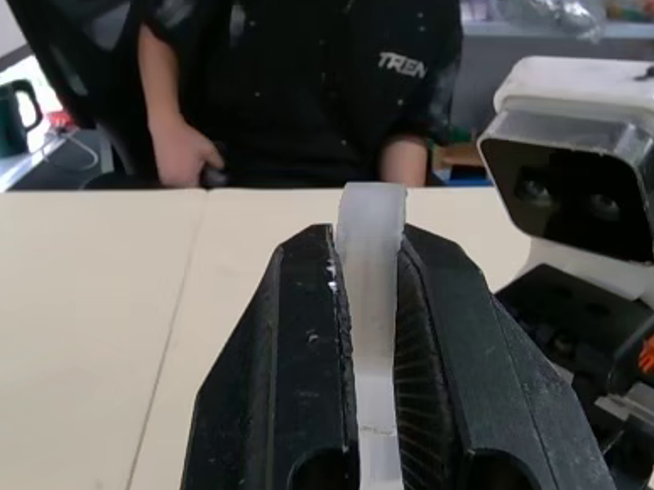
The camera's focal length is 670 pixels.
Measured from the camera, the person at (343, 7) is 35.3 inches away.
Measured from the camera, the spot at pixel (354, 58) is 36.4 inches away.
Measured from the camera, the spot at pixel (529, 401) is 2.6 inches away.
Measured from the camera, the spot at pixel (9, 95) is 55.0 inches away.
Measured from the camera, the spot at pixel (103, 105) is 40.0 inches away.
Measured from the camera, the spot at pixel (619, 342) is 6.6 inches away.
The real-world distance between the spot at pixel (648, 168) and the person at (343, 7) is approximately 31.9 inches.
